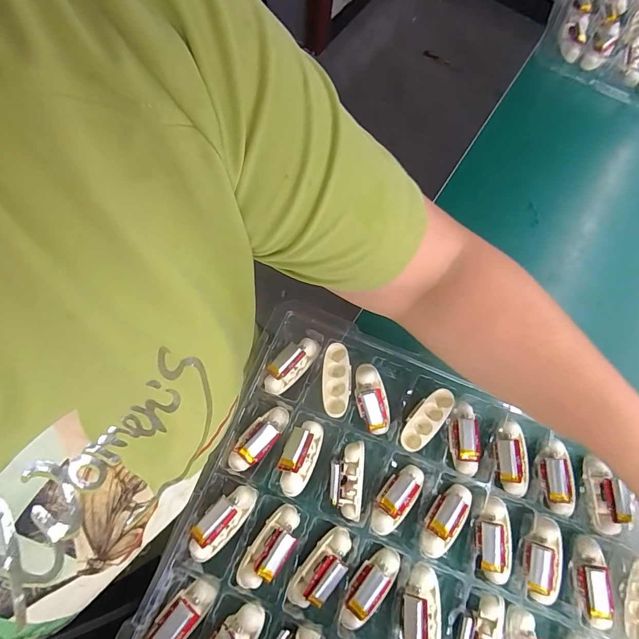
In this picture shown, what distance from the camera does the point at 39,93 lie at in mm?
124

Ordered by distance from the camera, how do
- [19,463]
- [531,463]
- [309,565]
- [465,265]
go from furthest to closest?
[531,463] → [309,565] → [465,265] → [19,463]

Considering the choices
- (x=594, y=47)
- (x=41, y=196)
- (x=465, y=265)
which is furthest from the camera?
(x=594, y=47)

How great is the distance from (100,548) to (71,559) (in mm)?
15

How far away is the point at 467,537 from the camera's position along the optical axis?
1.063 ft

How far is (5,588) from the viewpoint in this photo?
19.0 cm

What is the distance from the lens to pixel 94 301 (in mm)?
169

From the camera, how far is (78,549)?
217 mm

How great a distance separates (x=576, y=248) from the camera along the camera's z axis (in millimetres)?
450

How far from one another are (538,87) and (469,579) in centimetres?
61.9

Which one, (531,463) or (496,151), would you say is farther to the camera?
(496,151)

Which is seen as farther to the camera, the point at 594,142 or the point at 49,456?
the point at 594,142

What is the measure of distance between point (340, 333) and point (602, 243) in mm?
331

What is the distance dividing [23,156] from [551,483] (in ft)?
1.356

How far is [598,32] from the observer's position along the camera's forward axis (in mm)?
532

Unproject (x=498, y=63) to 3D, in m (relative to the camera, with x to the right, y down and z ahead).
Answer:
(0.643, -0.918, 1.410)

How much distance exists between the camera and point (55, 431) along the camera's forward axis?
0.208m

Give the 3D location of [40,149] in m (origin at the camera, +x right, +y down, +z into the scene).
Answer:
(-0.096, -0.058, 0.135)

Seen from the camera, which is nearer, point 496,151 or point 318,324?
point 318,324

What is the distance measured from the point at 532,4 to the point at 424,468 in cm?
189.7

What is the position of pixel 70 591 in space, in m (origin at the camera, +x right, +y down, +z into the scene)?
(-0.139, 0.152, 0.219)

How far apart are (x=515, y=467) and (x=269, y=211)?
0.987ft

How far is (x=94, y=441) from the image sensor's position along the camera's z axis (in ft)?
0.725
